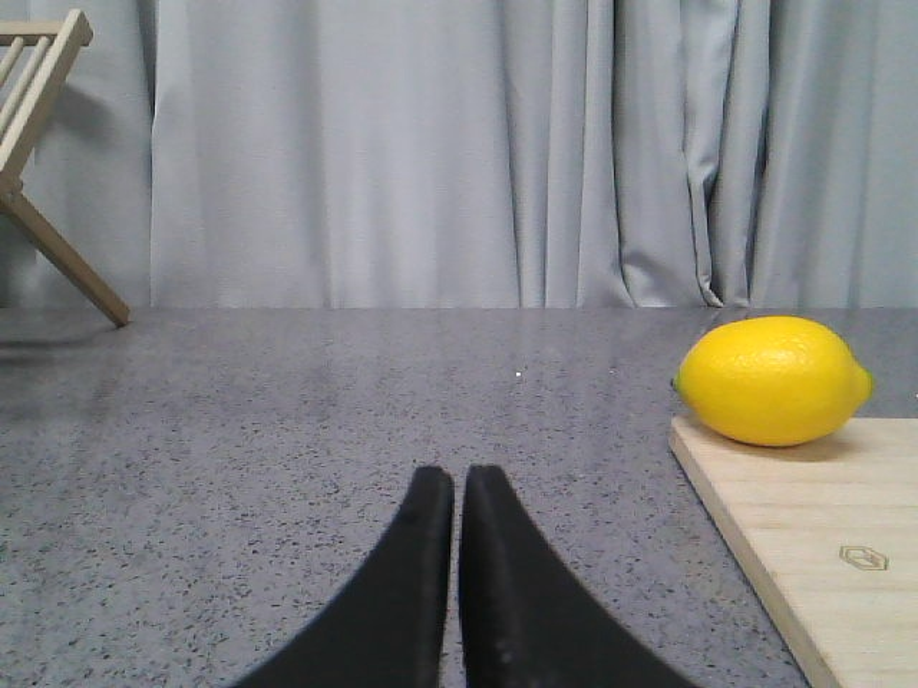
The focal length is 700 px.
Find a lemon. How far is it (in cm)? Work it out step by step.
Pixel: (772, 380)
Edge pixels: (713, 428), (833, 332)
Size in the image = √((833 - 713)² + (428 - 332)²) = 154 px
Actual size ≈ 7.3 cm
Depth = focal length × actual size / size in the image = 700 × 7.3 / 154 = 33.2 cm
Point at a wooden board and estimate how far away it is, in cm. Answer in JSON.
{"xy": [818, 516], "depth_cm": 30.3}
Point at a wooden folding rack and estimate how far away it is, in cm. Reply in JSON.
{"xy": [55, 42], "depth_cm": 56.5}
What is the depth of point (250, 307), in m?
0.71
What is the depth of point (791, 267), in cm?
71.6
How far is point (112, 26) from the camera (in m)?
0.64
